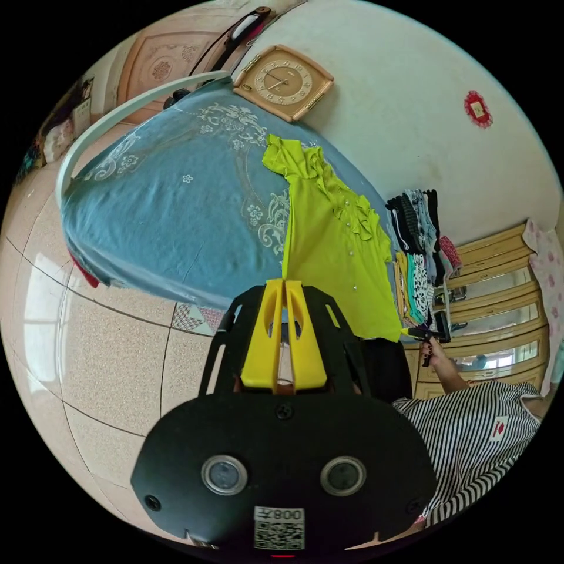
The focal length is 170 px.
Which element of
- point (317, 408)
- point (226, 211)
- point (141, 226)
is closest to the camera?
point (317, 408)

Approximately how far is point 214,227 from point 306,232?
0.240m

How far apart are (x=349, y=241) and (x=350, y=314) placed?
27.0 centimetres

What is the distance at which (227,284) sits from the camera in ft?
0.996

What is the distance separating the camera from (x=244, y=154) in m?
0.379

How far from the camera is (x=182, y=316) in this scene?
2.236 feet

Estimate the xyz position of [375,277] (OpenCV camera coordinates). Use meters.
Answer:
(0.379, -0.041, 0.628)

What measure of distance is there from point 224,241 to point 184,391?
75.1cm

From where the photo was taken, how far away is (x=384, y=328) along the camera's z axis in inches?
23.60

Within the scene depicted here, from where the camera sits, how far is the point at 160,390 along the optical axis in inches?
21.58

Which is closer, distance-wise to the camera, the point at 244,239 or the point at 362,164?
the point at 244,239

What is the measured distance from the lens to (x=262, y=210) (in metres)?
0.376

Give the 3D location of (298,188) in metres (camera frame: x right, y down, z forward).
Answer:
(0.044, -0.293, 0.446)

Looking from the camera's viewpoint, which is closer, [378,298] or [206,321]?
[378,298]

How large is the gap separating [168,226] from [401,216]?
4.119 ft

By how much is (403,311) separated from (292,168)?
0.827 metres

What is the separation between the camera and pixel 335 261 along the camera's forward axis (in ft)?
1.608

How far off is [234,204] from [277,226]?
11.6 cm

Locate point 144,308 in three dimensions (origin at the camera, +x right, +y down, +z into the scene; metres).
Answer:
(-0.636, 0.097, 0.591)

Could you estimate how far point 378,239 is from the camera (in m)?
0.725

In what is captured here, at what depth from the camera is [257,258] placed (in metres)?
0.339

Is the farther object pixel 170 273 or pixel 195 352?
pixel 195 352

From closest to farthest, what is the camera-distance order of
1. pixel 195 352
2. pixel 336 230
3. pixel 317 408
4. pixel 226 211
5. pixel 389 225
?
pixel 317 408, pixel 226 211, pixel 336 230, pixel 195 352, pixel 389 225
